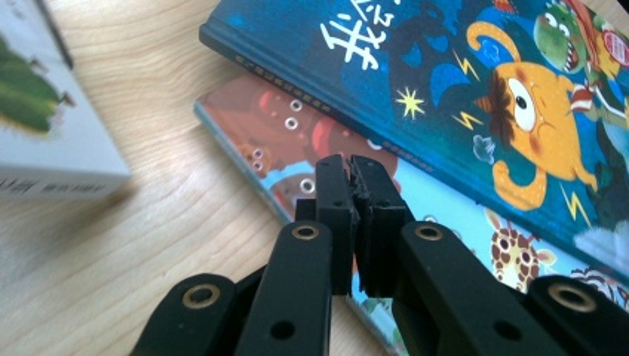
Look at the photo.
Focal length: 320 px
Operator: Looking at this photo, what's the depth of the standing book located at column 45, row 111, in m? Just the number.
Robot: 0.099
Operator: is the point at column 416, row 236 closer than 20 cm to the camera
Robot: Yes
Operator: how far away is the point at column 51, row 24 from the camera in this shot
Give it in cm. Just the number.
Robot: 13.7
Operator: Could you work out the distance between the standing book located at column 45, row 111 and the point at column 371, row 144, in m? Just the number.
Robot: 0.125
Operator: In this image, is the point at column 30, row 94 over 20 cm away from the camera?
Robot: No
